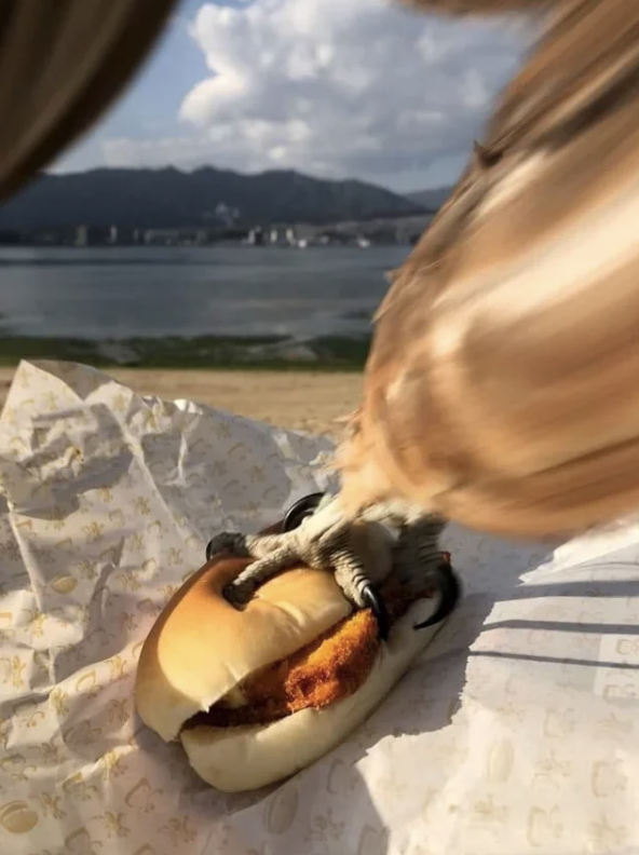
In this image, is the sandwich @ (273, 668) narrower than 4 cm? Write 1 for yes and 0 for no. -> 0
